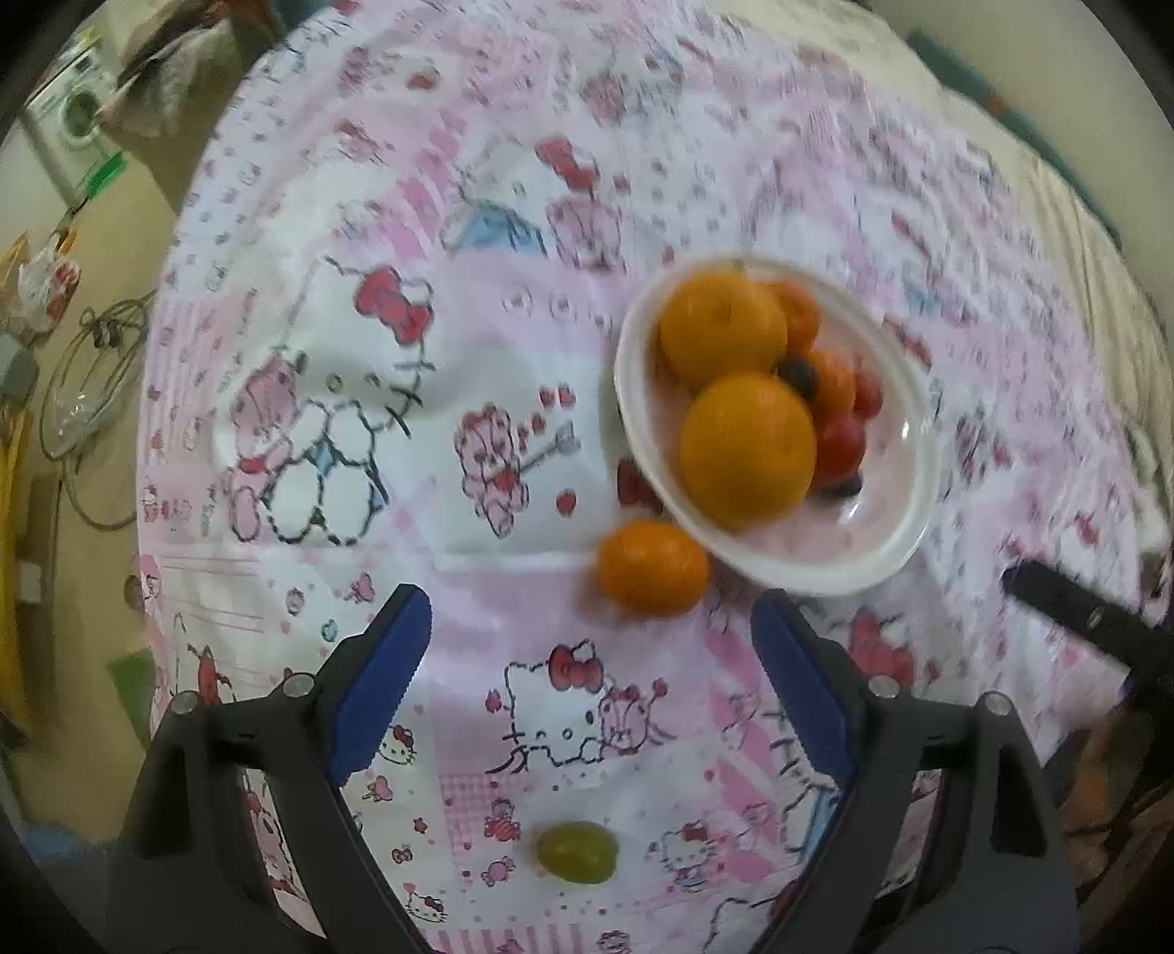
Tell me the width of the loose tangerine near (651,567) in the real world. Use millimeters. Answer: 46 millimeters.
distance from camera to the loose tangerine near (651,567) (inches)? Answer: 6.3 inches.
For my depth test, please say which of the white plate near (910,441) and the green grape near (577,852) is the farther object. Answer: The white plate.
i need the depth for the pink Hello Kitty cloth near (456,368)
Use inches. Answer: 7.3 inches.
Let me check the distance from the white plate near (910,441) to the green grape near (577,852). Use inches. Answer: 10.7 inches.
